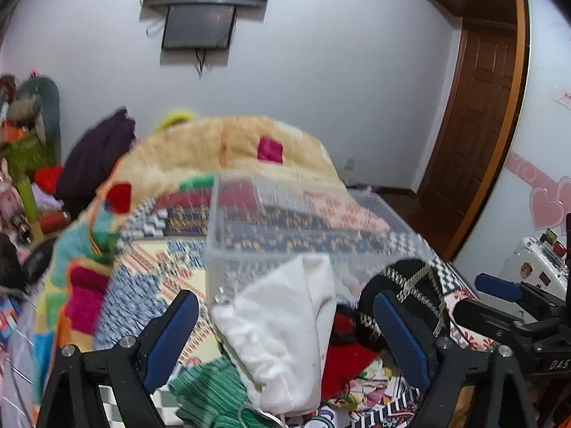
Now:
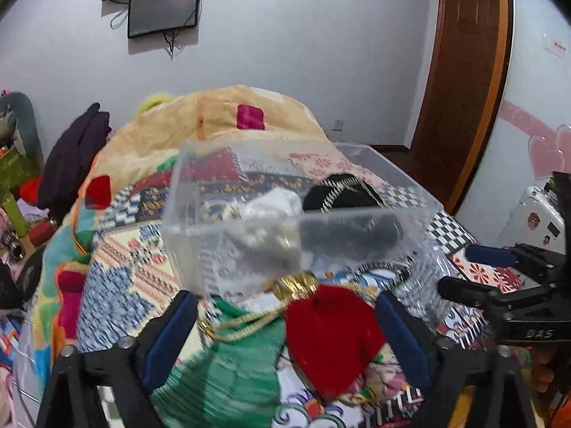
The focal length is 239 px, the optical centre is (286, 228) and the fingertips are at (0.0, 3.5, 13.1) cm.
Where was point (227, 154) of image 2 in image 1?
[248, 185]
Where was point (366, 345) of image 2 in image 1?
[355, 362]
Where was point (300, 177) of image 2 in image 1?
[311, 215]
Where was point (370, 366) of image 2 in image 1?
[355, 380]
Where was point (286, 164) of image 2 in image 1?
[300, 201]
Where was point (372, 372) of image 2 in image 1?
[357, 384]
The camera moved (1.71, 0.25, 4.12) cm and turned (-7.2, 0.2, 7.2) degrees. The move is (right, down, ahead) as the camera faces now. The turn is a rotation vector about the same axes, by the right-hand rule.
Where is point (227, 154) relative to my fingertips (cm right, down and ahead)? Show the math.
Match in image 1: (248, 185)
Lens distortion: too large to triangulate
Estimated depth ~ 27.5 cm
Right of the camera ~ -7.2 cm
Down from the camera ~ -8.9 cm
From the fingertips = (right, down, depth) - fingertips = (-7.2, -8.9, 27.5) - (0.0, 3.5, 13.1) = (-7.2, -12.4, 14.4) cm
Between the fingers? no
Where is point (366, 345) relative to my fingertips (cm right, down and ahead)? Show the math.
Match in image 1: (355, 362)
Lens distortion: too large to triangulate
Estimated depth ~ 14.1 cm
Right of the camera ~ 5.5 cm
Down from the camera ~ 7.9 cm
From the fingertips = (right, down, depth) - fingertips = (5.5, 7.9, 14.1) - (0.0, 3.5, 13.1) = (5.5, 4.4, 1.0) cm
Between the fingers? no
